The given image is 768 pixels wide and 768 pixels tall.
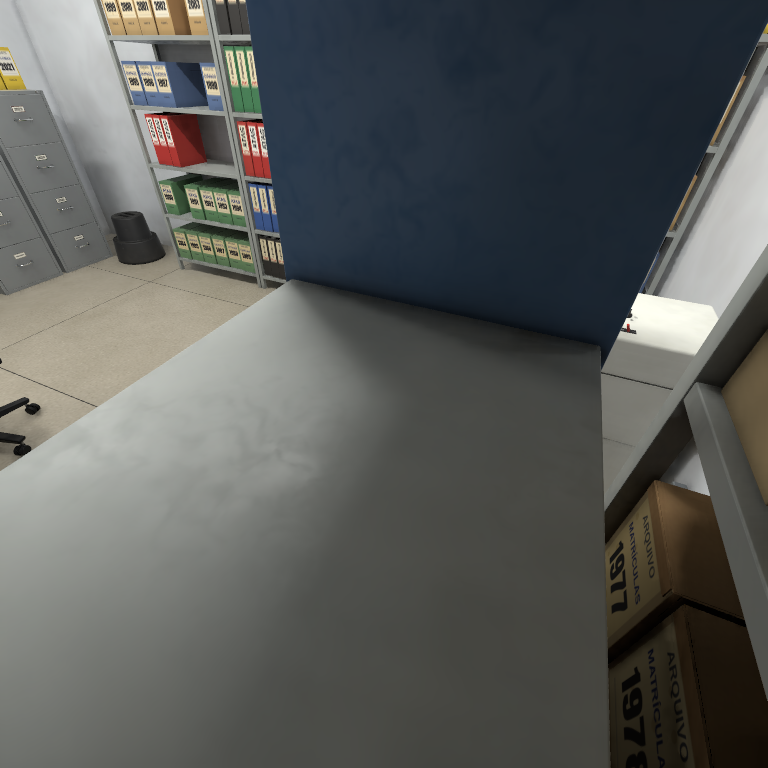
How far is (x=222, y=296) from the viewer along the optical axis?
126.31 inches

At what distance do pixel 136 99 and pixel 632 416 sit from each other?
3766mm

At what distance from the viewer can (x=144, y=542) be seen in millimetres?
231

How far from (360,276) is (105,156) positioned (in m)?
4.703

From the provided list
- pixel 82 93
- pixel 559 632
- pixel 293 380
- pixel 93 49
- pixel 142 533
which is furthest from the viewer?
pixel 82 93

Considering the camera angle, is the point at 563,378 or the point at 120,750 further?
the point at 563,378

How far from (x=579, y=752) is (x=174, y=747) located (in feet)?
0.566

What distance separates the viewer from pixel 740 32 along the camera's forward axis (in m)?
0.257

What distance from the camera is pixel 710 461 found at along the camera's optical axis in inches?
12.11

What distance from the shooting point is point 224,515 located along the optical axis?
0.247 m

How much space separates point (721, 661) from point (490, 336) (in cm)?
33.2

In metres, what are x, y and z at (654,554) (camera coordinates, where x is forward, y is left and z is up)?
(0.391, -0.277, -0.175)

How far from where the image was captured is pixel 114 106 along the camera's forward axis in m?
3.365

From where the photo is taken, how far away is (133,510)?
24.8cm

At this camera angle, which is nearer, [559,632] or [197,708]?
[197,708]

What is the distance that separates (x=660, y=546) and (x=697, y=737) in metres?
0.151

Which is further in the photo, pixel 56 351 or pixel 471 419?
pixel 56 351

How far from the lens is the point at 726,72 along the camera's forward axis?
270mm

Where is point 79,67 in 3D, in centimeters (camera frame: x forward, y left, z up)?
(328.0, 261.3, 271.6)

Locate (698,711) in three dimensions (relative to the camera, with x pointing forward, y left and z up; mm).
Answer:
(278, -229, -238)

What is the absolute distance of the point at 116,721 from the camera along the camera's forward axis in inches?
6.61

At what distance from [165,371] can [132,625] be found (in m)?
0.227

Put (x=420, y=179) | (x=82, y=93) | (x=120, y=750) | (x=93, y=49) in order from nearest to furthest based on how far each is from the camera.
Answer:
(x=120, y=750)
(x=420, y=179)
(x=93, y=49)
(x=82, y=93)
